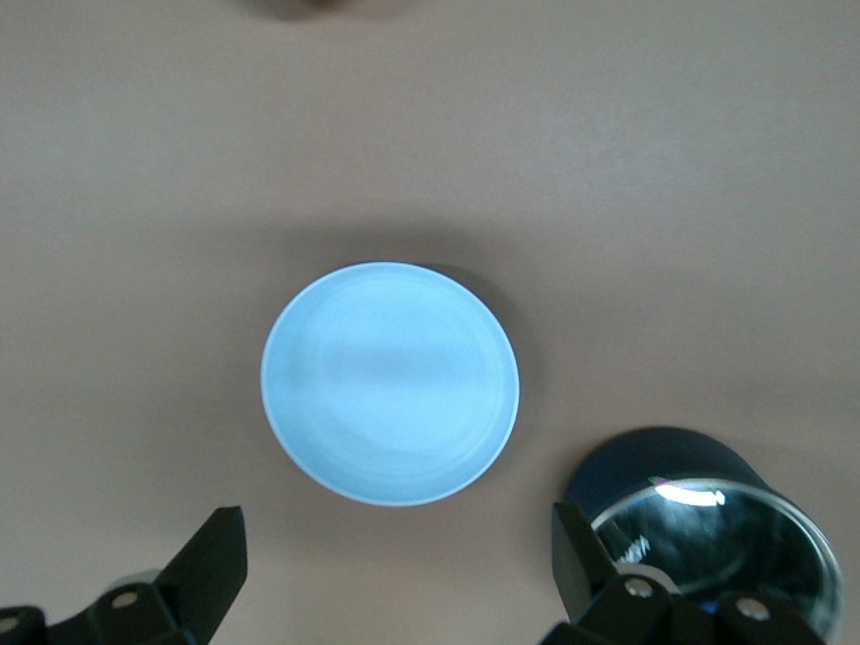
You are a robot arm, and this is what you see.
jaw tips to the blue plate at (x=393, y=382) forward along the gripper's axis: 254 millimetres
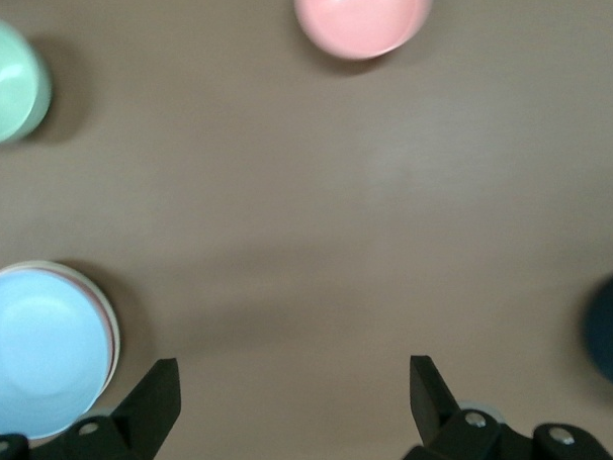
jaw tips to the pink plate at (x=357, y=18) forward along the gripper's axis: 325 millimetres
